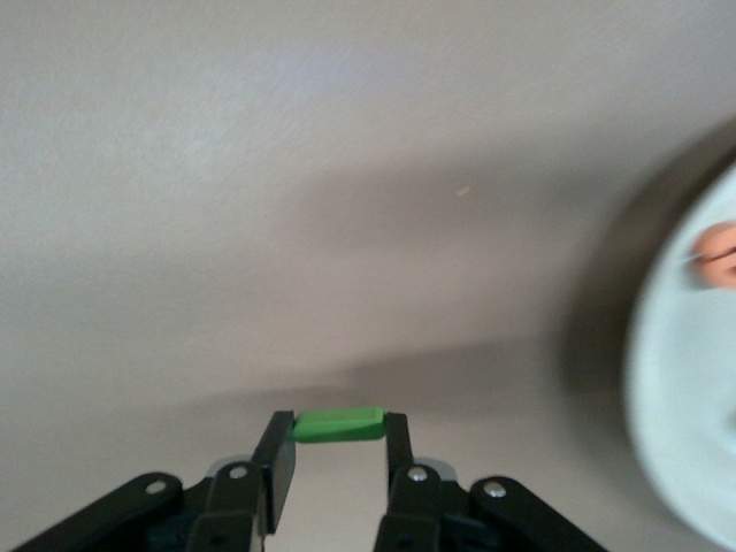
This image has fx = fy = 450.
1. The orange letter seen at (x=718, y=253) lands on which side, right or left, if the image is flipped side-to-side?
left
2. If the image is turned a quarter turn counterclockwise, does the orange letter seen at (x=718, y=253) end up lower or higher than the green letter seen at (x=337, y=426)?
higher
